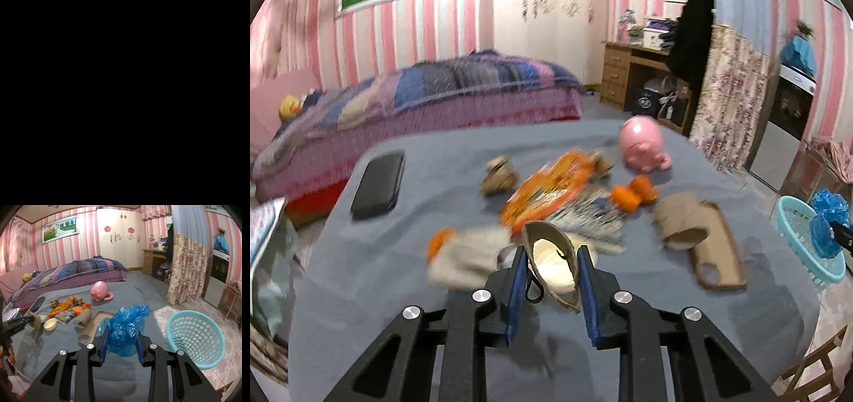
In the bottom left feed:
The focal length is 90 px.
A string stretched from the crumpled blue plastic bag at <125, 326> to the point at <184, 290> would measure 1.266 m.
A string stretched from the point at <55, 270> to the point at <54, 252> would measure 1.250 m.
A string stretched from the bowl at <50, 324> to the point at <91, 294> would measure 0.217 m.
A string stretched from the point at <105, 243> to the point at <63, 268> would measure 1.358 m.
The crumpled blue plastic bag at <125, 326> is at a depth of 0.118 m.
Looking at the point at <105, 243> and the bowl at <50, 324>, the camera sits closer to the bowl at <50, 324>.
